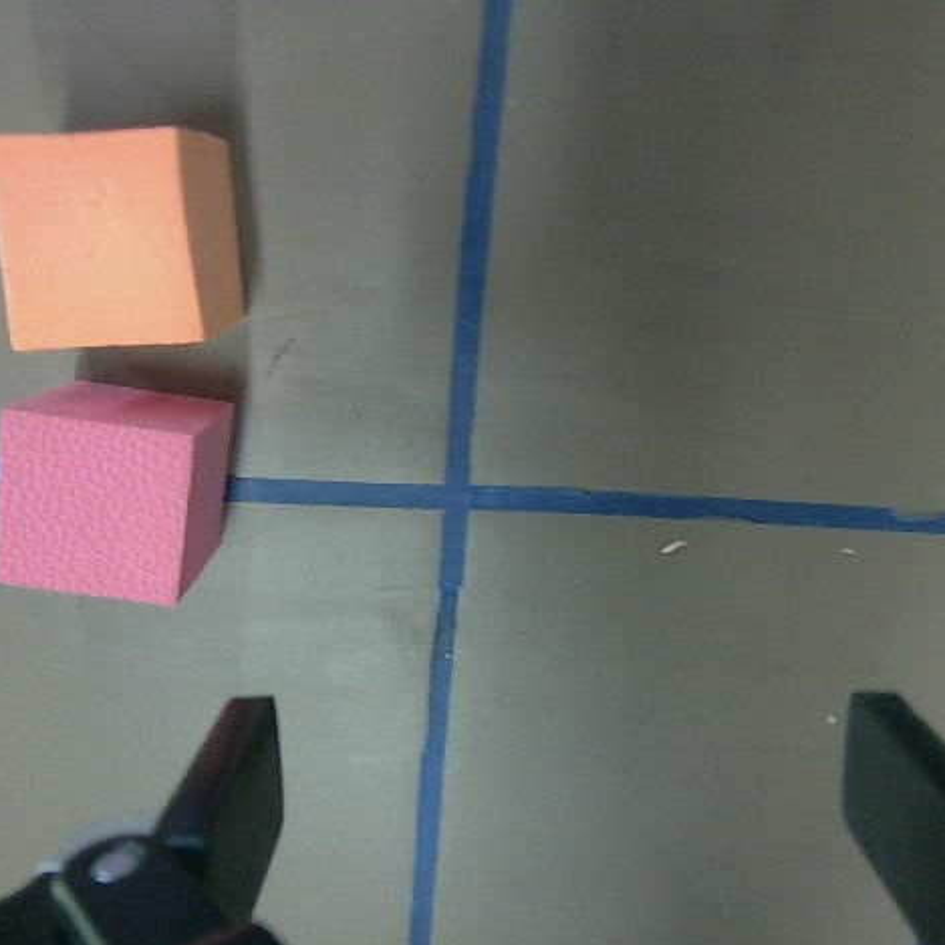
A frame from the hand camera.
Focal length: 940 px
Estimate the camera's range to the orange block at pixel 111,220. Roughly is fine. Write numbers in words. Twenty-seven centimetres.
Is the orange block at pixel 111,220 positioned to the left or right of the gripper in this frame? Left.
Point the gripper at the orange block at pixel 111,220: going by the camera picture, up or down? Up.
